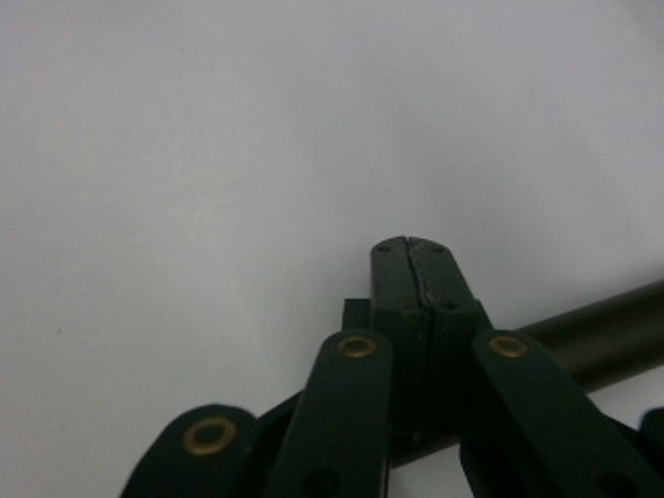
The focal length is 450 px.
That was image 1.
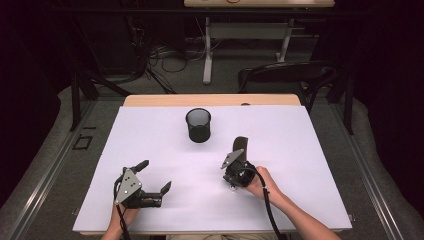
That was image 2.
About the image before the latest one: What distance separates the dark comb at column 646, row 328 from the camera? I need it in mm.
90
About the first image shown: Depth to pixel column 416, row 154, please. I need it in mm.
123
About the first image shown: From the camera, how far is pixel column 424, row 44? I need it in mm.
131
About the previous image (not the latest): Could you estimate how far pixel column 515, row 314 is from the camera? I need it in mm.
112
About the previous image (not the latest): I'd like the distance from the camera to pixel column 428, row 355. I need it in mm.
75
